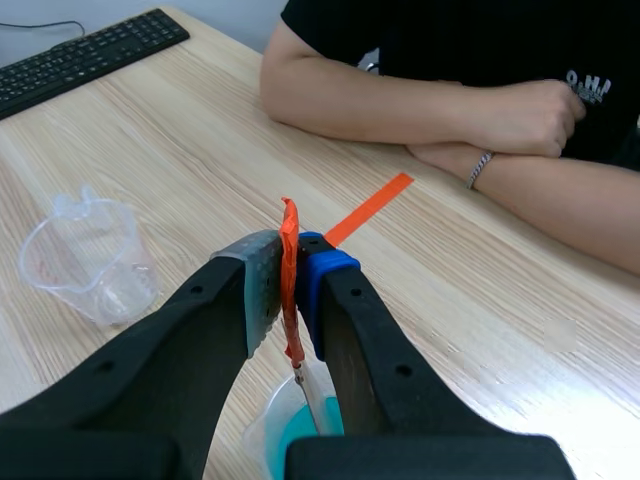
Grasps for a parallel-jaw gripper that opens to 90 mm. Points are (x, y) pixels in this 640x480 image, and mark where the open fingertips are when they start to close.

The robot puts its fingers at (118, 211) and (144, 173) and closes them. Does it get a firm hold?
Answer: No

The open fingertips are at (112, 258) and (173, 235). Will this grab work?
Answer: Yes

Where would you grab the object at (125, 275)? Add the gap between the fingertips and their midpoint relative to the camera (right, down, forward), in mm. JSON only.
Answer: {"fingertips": [[99, 246], [129, 203]], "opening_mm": 53, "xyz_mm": [-204, -13, 374]}

